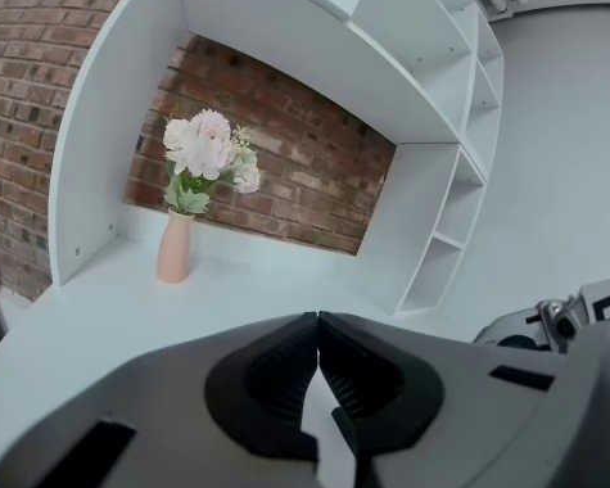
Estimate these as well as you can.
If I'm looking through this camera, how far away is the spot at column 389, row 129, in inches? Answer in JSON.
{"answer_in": 19.1}
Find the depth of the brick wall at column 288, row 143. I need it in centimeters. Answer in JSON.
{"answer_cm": 51.5}
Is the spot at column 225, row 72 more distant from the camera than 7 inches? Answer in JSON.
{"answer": true}
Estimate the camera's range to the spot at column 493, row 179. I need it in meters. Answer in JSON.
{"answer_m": 0.551}
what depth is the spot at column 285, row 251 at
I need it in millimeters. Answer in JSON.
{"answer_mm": 556}
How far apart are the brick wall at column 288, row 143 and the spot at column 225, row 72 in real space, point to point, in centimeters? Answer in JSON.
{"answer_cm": 26.3}
